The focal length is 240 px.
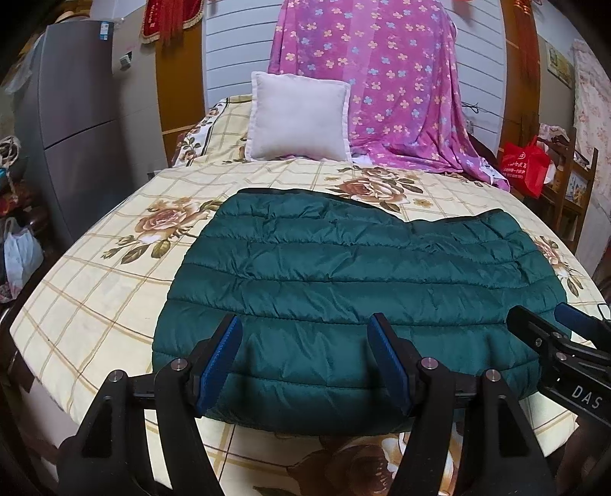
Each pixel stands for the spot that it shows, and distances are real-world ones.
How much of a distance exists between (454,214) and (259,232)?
47.1 centimetres

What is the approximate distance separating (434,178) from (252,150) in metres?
0.661

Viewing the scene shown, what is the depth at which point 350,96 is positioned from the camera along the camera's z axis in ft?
2.788

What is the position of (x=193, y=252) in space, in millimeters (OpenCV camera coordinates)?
(-112, -4, 216)

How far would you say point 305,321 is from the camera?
0.511 ft

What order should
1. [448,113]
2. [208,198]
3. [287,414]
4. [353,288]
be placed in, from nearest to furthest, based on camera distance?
[287,414] < [353,288] < [208,198] < [448,113]

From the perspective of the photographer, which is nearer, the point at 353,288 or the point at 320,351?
the point at 320,351

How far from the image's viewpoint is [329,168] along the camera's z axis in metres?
0.698

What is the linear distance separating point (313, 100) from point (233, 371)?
910 millimetres

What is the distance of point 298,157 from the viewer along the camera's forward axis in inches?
33.00

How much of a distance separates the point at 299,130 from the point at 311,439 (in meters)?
0.881

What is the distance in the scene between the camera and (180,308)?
16.6 cm

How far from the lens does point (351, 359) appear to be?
13.4 centimetres

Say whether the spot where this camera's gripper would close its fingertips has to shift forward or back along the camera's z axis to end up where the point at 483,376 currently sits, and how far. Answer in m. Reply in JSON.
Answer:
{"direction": "back", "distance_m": 0.071}

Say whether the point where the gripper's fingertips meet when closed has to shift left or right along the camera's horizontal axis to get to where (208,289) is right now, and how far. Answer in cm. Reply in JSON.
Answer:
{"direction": "left", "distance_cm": 7.9}

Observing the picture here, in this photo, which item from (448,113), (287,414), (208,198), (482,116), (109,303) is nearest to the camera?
(287,414)

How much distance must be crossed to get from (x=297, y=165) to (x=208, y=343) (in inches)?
28.01

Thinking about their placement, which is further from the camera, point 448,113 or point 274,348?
point 448,113

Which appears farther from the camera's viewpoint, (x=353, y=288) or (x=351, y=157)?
(x=351, y=157)

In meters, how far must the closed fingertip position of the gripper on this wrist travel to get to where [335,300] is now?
0.039

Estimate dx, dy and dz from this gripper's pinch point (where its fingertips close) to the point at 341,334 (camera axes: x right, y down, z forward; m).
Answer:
(0.024, 0.016, 0.014)

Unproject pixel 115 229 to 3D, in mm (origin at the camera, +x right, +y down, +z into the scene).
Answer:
(-467, -65, 434)

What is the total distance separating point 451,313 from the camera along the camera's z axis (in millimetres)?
146

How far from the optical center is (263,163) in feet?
2.468

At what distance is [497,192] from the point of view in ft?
2.153

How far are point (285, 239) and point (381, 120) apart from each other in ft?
3.247

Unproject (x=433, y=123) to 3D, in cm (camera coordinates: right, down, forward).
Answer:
(60.6, -62.9, 86.6)
